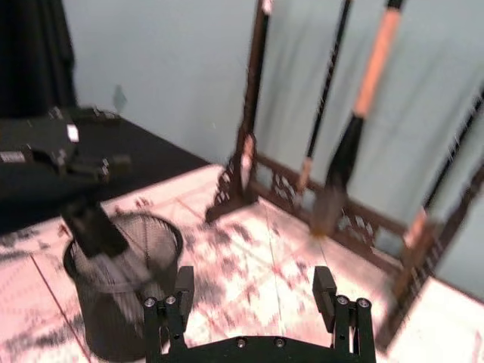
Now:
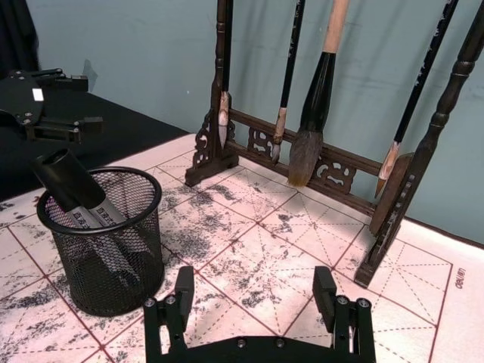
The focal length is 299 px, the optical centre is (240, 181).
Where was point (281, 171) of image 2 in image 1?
[303, 217]
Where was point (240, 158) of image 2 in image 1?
[261, 198]
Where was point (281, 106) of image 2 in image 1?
[307, 156]
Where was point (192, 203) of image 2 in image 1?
[210, 243]
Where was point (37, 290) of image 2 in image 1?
[54, 329]
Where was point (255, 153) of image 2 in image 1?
[276, 197]
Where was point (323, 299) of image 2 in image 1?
on the gripper
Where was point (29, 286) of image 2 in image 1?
[46, 324]
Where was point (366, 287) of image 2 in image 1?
[385, 352]
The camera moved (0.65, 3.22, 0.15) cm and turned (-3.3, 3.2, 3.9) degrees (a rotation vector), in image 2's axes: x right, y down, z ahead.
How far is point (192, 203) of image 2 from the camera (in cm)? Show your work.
Match in image 1: (210, 243)
Lens distortion: small
Corrected for the turn = (210, 243) rotated by (3.3, -3.2, -3.9) degrees = (197, 228)
Parallax in y = 228 - 203 = 25 px
Pixels from centre = 228 - 181 = 47 px
Depth = (focal length × move down - pixels from centre × move ahead) / parallax = (299 × 3.22 - 47 × 0.15) / 25 = (962.78 - 7.05) / 25 = 955.73 / 25 = 38.2 cm
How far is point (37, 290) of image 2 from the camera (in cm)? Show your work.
Match in image 1: (54, 329)
Lens distortion: small
Corrected for the turn = (54, 329) rotated by (3.3, -3.2, -3.9) degrees = (46, 326)
Parallax in y = 326 - 290 = 36 px
Pixels from centre = 326 - 181 = 145 px
Depth = (focal length × move down - pixels from centre × move ahead) / parallax = (299 × 3.22 - 145 × 0.15) / 36 = (962.78 - 21.75) / 36 = 941.03 / 36 = 26.1 cm
